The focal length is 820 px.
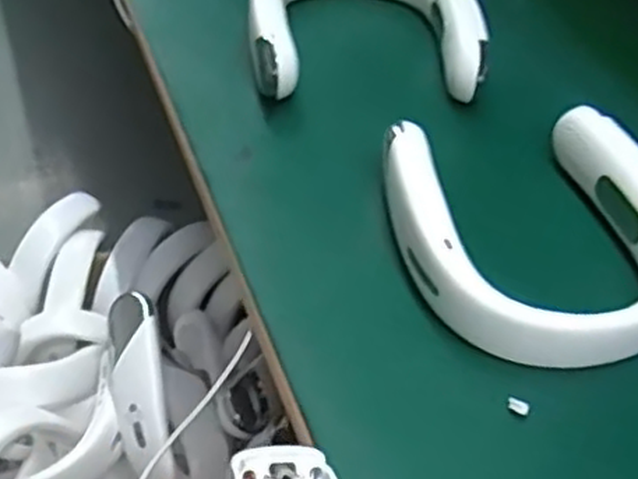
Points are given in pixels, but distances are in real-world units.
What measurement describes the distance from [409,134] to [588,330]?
18.1cm

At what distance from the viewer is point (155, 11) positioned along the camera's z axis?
758mm

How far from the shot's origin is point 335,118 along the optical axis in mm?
688

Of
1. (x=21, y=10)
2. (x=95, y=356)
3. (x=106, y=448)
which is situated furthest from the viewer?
(x=21, y=10)

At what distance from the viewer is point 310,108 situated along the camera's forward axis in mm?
694

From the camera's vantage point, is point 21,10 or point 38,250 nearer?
point 38,250

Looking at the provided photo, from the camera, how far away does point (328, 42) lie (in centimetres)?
75.9

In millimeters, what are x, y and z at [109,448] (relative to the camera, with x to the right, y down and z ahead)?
(-199, 199, 765)

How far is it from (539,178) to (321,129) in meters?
0.181

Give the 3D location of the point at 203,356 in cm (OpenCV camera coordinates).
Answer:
(-13.3, 13.5, 93.3)

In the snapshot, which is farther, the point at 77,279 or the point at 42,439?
the point at 77,279

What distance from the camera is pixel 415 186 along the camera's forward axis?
54.1cm

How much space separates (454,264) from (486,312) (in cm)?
3.6

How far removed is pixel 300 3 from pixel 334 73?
0.105 meters

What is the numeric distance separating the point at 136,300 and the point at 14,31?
1.655m

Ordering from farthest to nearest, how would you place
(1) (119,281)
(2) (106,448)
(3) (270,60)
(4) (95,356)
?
(1) (119,281) → (4) (95,356) → (2) (106,448) → (3) (270,60)

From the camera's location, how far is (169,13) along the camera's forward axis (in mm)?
756

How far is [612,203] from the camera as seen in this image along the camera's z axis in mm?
585

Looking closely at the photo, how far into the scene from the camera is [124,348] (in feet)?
2.574

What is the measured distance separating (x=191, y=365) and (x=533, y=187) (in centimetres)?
44.8

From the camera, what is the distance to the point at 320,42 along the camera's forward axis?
0.757 metres

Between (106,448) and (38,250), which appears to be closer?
(106,448)

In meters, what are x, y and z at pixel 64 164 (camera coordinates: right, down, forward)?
(-0.563, -0.166, 1.815)
